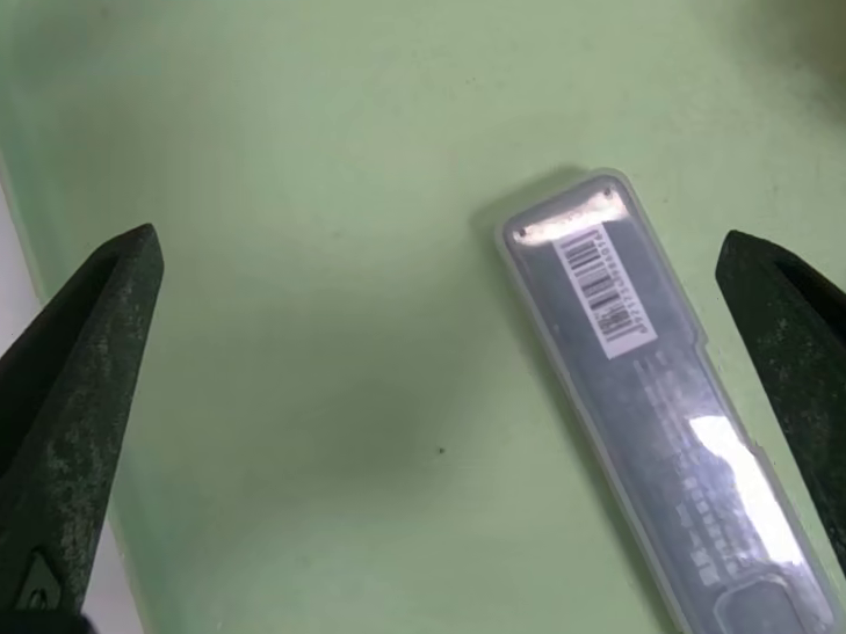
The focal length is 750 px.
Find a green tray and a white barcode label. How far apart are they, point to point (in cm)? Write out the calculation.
Green tray: pixel (309, 48), depth ≈ 21.1 cm
White barcode label: pixel (587, 254), depth ≈ 18.4 cm
Offset in the image plane ≈ 9.2 cm
Depth offset = 21.1 - 18.4 = 2.7 cm
Distance = √(offset in the image plane² + depth offset²) = √(9.2² + 2.7²) = 9.6 cm
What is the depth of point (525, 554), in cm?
19.7
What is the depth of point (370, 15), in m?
0.21
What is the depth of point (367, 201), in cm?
20.6
